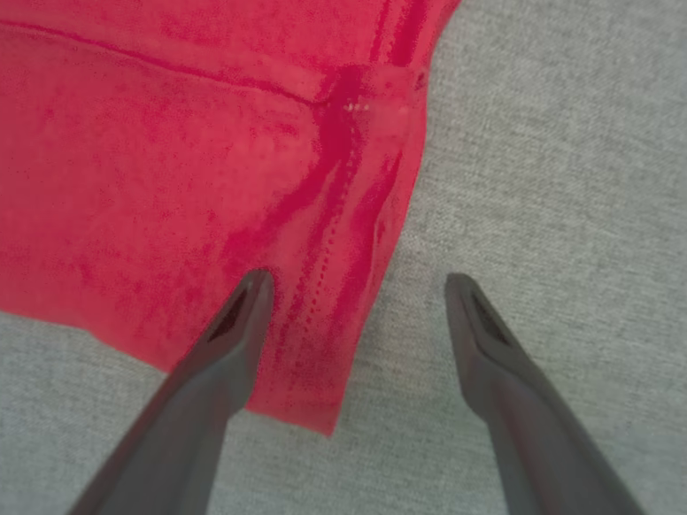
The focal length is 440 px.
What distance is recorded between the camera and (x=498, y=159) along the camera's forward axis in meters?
0.116

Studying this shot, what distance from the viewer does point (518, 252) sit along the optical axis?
12.0 centimetres

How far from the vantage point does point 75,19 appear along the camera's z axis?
0.111 metres

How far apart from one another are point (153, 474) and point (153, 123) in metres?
0.089

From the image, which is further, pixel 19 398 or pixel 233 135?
pixel 19 398

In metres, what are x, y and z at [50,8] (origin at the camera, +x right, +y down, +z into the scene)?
(-0.078, -0.067, 0.111)

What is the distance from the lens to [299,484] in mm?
136

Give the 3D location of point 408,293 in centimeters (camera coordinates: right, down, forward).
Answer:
(1.8, 1.0, 12.2)

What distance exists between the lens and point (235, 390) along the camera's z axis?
8.3 cm

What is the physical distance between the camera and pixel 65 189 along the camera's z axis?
11.8 cm

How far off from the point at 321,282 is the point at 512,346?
2.02 inches

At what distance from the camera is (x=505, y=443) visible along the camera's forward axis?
75 millimetres

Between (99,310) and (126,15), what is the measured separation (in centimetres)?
8.2

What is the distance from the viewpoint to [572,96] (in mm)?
114

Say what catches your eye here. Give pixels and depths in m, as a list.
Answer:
- red shirt (85, 148): 0.116 m

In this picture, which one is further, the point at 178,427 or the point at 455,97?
the point at 455,97

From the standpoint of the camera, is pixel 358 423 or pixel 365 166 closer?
pixel 365 166

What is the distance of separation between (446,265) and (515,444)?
2.26 inches
